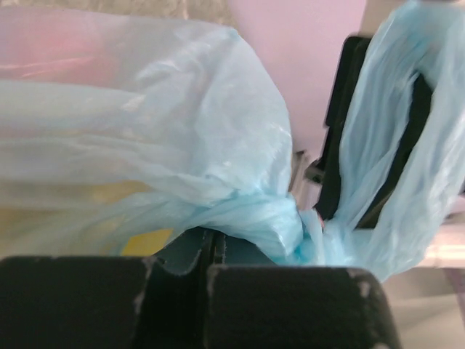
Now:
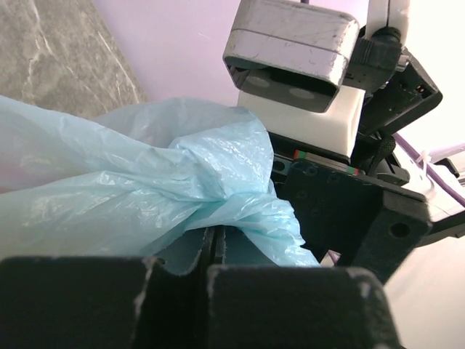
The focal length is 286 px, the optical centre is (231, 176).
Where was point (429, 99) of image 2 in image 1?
out of view
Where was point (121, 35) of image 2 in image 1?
[250, 40]
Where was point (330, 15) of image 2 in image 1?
out of view
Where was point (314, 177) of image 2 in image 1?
moved
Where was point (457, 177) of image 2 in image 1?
out of view
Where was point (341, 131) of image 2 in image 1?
moved
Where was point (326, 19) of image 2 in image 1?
out of view
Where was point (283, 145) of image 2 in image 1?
moved
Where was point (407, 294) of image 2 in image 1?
out of view
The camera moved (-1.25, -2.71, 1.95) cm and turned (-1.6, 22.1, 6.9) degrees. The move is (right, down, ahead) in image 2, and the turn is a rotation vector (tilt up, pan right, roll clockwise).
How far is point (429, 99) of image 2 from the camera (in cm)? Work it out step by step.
In image 1: out of view, so can't triangulate
Estimated depth ≈ 18.0 cm
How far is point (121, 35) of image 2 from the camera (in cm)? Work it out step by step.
In image 1: (250, 40)
Lens distortion: small
With the camera's turn undone = (250, 40) rotated by (1.6, -22.1, -6.9) degrees = (117, 27)
Disparity in y = 27 - 35 = -8 px, too small to triangulate
Estimated depth ≈ 54.1 cm
